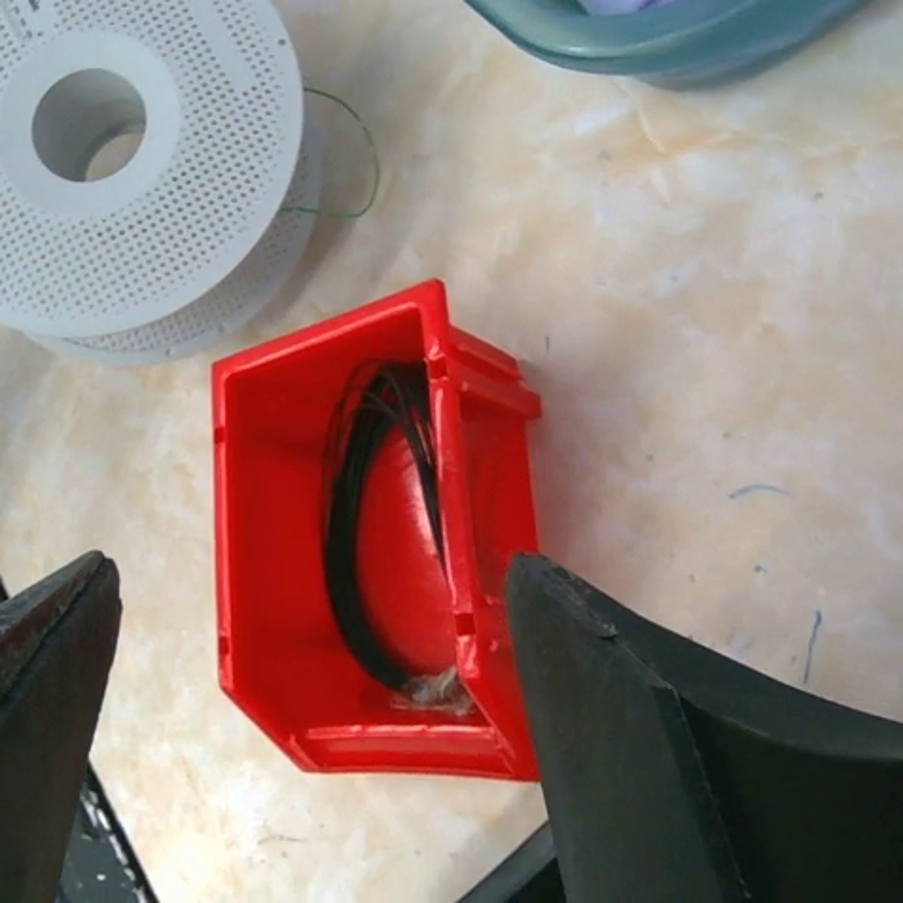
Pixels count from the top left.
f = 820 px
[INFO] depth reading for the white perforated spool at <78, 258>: 36.6 cm
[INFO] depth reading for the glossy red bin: 35.2 cm
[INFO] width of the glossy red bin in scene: 13.0 cm
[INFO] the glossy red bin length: 18.6 cm
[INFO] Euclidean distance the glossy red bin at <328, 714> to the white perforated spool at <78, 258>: 22.9 cm
